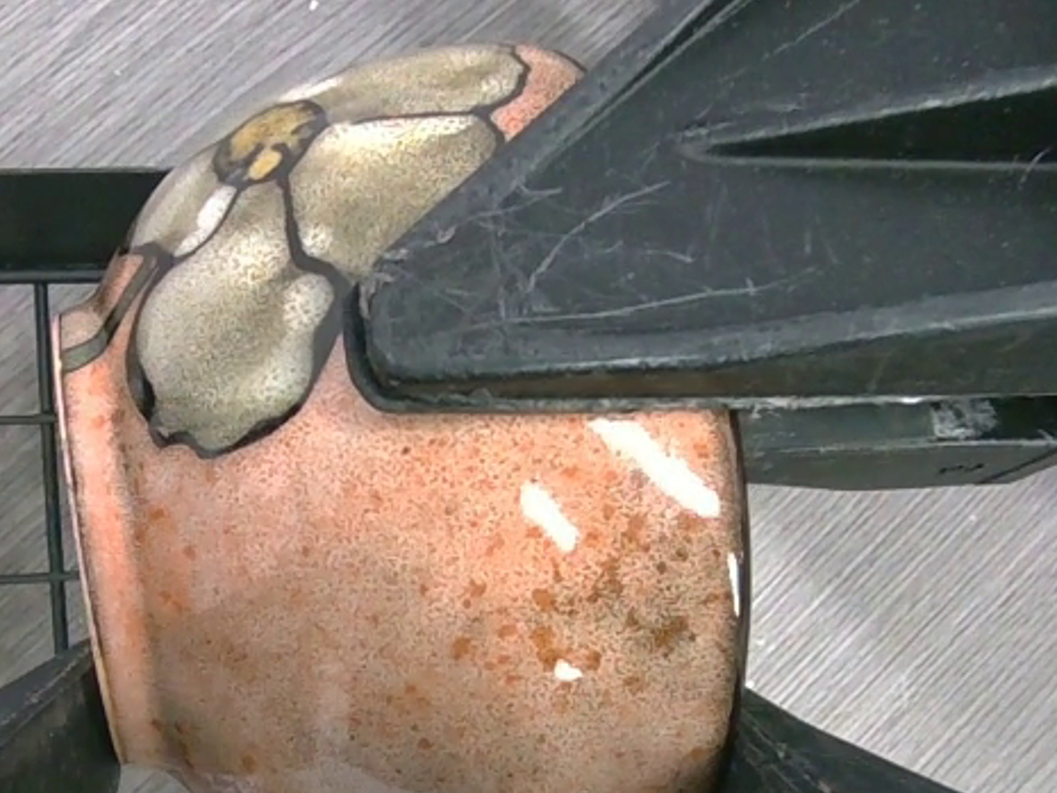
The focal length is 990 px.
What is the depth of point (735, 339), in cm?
8.5
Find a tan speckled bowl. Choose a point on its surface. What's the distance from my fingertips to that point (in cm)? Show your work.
Where the fingertips would meet: at (377, 664), depth ≈ 14.9 cm
Tan speckled bowl: at (421, 598), depth ≈ 9.6 cm
Ahead = object depth - fingertip depth = 9.6 - 14.9 = -5.3 cm
Right of the fingertips ≈ 0.5 cm
Down from the fingertips ≈ -1.3 cm
Distance = √(ahead² + right² + down²) = √((-5.3)² + 0.5² + (-1.3)²) = 5.5 cm
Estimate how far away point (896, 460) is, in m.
0.116
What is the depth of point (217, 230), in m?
0.104
